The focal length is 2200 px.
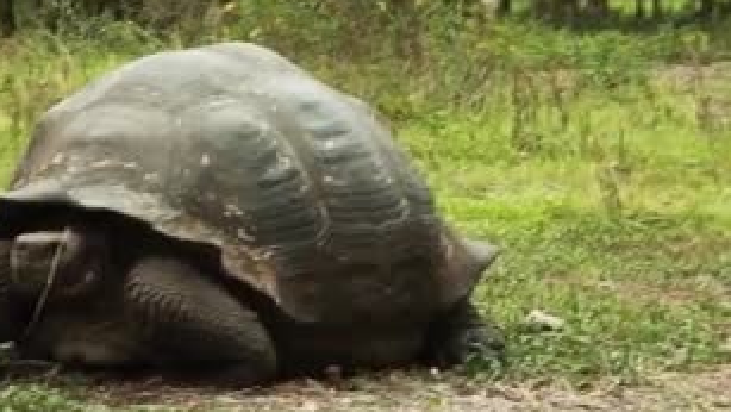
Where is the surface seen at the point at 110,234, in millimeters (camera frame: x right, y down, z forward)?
(-663, 74, 5743)

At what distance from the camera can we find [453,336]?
20.2ft

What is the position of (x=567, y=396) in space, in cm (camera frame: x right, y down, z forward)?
(52, 49, 565)

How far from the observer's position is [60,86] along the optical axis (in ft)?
40.8

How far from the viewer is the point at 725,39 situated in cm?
2069

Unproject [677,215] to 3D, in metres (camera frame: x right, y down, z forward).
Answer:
(1.32, 0.04, 9.34)

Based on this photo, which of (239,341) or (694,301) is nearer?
(239,341)

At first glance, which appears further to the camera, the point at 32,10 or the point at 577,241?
the point at 32,10

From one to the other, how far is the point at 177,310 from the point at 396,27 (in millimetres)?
7877

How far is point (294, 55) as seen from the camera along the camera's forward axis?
13205mm

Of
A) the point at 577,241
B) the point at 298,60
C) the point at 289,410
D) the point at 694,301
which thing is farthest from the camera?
the point at 298,60

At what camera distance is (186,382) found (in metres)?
5.75

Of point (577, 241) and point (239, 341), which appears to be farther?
point (577, 241)

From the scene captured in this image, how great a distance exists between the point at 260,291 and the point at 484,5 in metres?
10.7

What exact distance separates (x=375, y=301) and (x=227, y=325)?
48 centimetres

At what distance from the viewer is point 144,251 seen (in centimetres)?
573

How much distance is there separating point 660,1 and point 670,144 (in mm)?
18185

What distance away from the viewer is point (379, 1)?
13.6 m

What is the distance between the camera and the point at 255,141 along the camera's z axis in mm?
5765

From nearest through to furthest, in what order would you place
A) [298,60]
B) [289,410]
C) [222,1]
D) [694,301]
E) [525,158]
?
[289,410]
[694,301]
[525,158]
[298,60]
[222,1]

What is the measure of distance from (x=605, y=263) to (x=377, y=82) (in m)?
4.52

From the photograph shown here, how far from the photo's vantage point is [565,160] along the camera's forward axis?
11.0 metres

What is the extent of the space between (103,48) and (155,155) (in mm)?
9196
